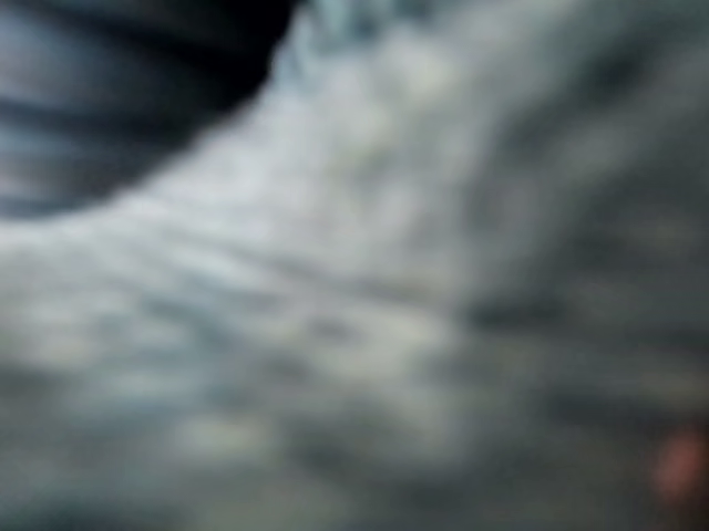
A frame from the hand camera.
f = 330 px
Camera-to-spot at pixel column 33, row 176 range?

about 6.9 centimeters

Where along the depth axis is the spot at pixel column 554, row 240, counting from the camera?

about 3.8 centimeters

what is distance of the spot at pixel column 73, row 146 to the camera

about 7.2 centimeters

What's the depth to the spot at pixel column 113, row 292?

about 4.3 centimeters

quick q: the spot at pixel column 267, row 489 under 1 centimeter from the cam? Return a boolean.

false

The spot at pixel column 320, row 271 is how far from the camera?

about 4.4 centimeters

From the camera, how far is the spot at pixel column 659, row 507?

about 2.9 centimeters

